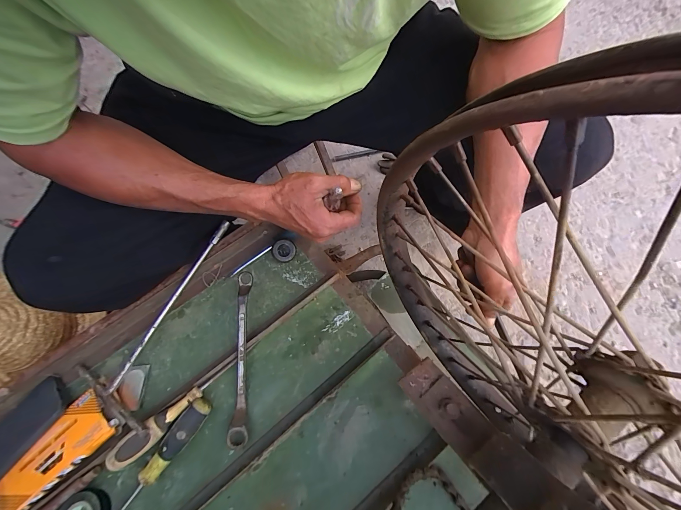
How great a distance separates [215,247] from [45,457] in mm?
336

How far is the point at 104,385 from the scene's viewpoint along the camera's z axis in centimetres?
41.3

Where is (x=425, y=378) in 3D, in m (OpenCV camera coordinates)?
(0.089, 0.130, 0.301)

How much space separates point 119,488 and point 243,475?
169 millimetres

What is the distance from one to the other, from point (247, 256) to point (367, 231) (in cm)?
38.8

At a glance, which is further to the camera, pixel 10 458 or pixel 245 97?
pixel 10 458

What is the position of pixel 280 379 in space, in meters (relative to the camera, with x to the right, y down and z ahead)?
(-0.081, 0.169, 0.391)

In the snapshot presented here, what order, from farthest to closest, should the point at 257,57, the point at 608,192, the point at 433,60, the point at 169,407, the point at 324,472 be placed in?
the point at 608,192
the point at 433,60
the point at 169,407
the point at 324,472
the point at 257,57

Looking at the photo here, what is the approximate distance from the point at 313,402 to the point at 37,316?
29.97 inches

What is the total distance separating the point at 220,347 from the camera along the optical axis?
1.397 ft

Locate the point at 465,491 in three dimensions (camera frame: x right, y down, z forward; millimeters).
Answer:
(136, 257, 313)

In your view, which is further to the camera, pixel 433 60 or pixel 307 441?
pixel 433 60

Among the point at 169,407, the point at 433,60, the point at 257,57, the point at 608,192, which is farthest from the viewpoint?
the point at 608,192

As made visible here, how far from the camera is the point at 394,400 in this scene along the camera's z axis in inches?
14.31

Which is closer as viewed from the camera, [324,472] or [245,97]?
[245,97]

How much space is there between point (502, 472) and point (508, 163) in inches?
12.13

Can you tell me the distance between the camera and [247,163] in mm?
435

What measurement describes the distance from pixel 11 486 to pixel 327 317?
1.464 ft

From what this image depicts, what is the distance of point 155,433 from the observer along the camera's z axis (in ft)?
1.158

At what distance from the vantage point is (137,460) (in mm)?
354

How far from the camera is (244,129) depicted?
43.3 centimetres

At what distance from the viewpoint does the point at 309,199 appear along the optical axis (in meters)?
0.338

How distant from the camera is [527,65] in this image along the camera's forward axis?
31.4 cm
